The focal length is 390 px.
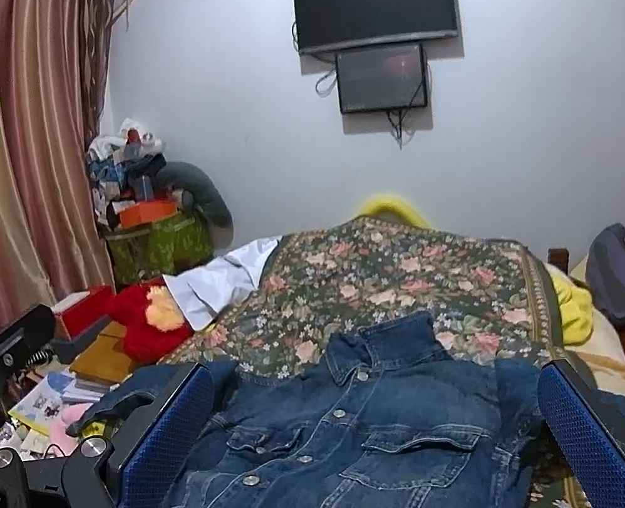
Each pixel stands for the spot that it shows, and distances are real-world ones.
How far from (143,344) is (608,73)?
81.24 inches

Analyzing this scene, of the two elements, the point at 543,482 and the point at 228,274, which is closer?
the point at 543,482

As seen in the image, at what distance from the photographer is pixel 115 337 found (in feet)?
3.221

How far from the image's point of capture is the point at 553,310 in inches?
24.81

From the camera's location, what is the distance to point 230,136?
1.974 metres

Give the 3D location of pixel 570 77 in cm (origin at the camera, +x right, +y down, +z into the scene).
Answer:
(113.4, -81.2, 132.3)

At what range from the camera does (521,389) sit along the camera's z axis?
339 mm

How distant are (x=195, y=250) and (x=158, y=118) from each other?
32.64 inches

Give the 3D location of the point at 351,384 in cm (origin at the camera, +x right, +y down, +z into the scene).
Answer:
(5.7, 20.4, 57.6)

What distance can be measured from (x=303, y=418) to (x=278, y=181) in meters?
1.587

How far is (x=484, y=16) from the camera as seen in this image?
1.365 meters

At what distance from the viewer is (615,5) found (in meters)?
1.094

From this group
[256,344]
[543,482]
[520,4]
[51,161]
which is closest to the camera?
[543,482]

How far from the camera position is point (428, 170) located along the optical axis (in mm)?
1715

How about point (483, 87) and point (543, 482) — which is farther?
point (483, 87)

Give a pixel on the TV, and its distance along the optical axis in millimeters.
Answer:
(376,0), 1446 millimeters

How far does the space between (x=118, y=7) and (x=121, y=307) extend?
2.169 meters

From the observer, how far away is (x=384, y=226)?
112.2 centimetres
